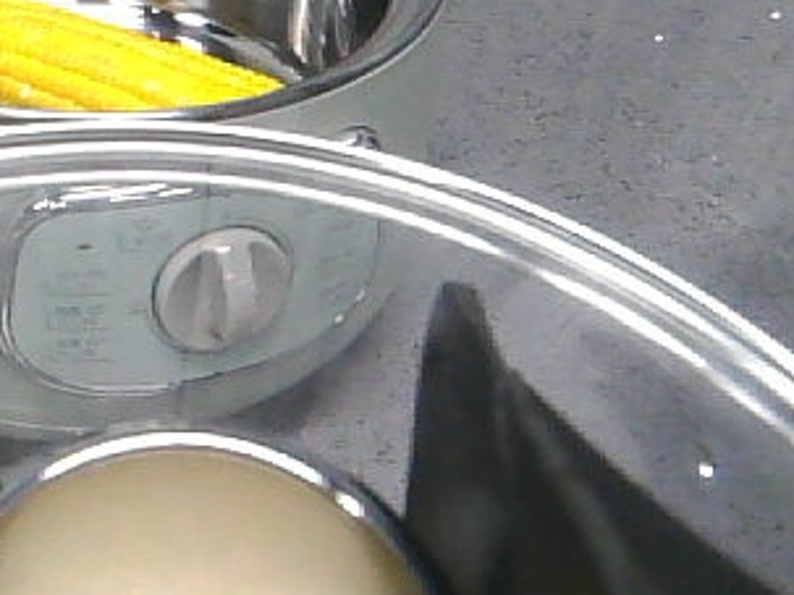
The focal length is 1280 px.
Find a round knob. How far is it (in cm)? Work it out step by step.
Position in the image: (224, 281)
Edges: (157, 319), (286, 255)
Span in the image = sqrt((286 - 157)^2 + (319 - 255)^2) = 144 px
Actual span: about 3.9 cm
Distance from the camera = focal length * actual span / span in the image = 1280 * 3.9 / 144 = 34.7 cm
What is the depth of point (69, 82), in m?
0.42
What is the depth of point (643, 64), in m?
0.63
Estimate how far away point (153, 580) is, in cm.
9.7
